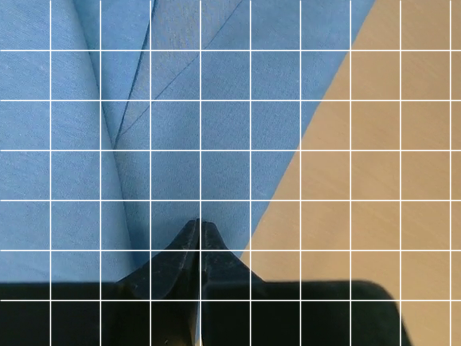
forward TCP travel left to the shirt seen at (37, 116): 0.018 meters.
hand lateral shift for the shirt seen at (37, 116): Left: 0.063 meters.
